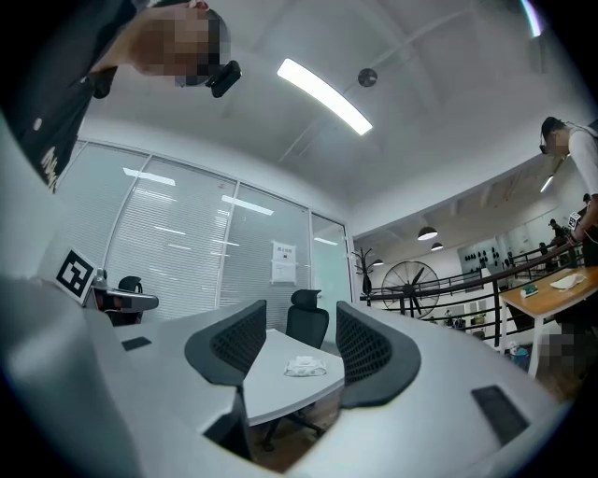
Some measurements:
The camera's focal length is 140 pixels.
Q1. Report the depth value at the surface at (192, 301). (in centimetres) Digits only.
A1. 95.4

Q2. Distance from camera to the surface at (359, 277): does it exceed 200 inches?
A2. Nope.

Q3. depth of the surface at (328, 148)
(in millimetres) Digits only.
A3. 2370

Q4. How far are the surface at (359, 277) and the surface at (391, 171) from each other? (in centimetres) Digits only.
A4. 202.9

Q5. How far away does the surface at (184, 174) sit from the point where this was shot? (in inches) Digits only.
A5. 46.9

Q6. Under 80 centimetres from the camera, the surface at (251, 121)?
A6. Nope.

